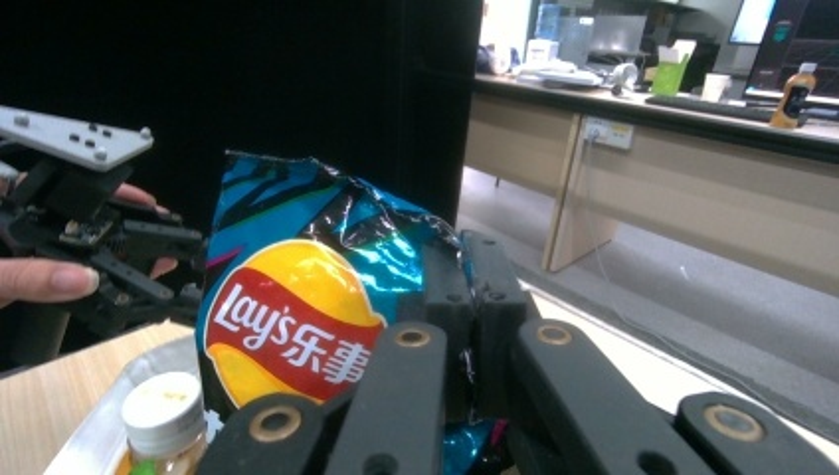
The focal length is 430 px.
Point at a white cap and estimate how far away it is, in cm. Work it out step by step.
Location: (165, 420)
Opposite edges: (154, 376), (175, 450)
Size in the image = sqrt((175 - 154)^2 + (450 - 376)^2) = 77 px
Real size ≈ 3.3 cm
Distance = focal length * real size / size in the image = 430 * 3.3 / 77 = 18.4 cm
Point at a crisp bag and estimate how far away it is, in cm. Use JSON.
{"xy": [287, 337], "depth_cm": 10.9}
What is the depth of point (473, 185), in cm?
277.4
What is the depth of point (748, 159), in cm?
126.0
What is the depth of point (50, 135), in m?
0.23
